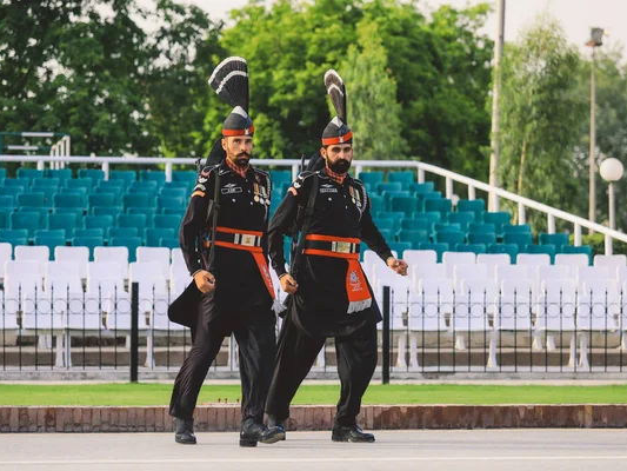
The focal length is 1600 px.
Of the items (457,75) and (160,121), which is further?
(457,75)

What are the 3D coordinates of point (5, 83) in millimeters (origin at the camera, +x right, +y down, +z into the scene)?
(-9317, -4605, 48452)

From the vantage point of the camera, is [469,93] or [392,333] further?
[469,93]

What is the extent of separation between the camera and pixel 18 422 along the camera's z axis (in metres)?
11.8

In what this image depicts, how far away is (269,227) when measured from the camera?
1073 centimetres

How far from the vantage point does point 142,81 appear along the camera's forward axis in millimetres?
51115

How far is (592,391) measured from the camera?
14.6 m

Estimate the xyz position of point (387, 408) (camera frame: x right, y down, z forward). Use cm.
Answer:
(56, 129, 1204)

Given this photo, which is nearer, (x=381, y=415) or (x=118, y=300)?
(x=381, y=415)

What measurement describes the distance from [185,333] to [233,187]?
7087mm

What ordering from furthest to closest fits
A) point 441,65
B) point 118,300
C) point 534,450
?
1. point 441,65
2. point 118,300
3. point 534,450

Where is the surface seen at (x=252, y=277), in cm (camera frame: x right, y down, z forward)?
(-40, 27, 1055)

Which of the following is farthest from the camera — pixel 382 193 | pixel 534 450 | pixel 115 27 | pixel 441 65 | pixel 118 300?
pixel 441 65

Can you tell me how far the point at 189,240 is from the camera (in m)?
10.4

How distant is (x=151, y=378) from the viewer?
16.1 metres

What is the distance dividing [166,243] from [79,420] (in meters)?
10.6

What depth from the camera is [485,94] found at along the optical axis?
62387 millimetres

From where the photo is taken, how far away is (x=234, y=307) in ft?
34.6

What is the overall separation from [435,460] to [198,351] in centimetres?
189

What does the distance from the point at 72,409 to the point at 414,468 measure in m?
3.56

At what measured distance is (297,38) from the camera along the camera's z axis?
199ft

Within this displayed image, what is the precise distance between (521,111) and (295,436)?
23864 millimetres

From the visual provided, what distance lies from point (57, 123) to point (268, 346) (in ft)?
117
